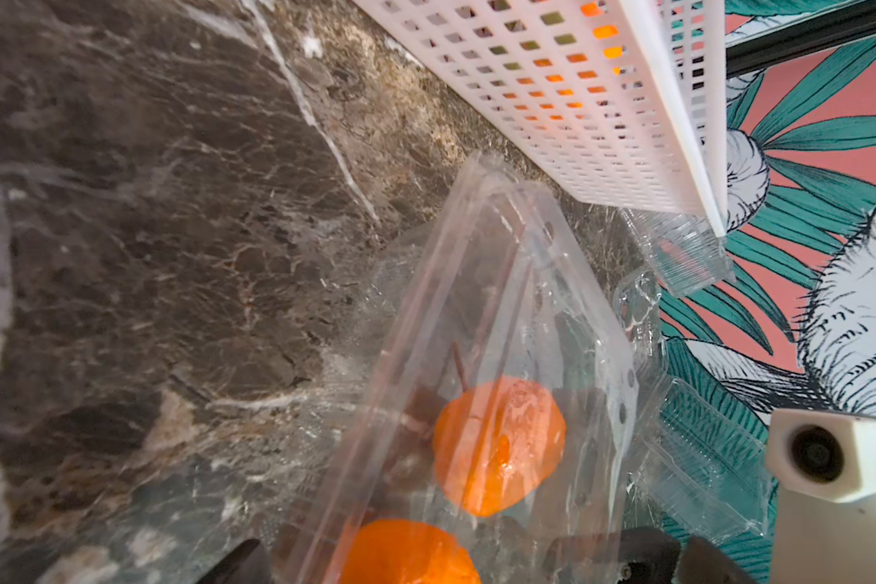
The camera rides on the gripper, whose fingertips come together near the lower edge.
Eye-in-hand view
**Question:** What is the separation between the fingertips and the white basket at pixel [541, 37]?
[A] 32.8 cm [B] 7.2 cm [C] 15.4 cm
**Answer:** C

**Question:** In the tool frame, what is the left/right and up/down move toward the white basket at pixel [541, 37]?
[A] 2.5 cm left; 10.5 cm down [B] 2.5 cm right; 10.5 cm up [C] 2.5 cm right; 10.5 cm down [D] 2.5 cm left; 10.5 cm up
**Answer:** B

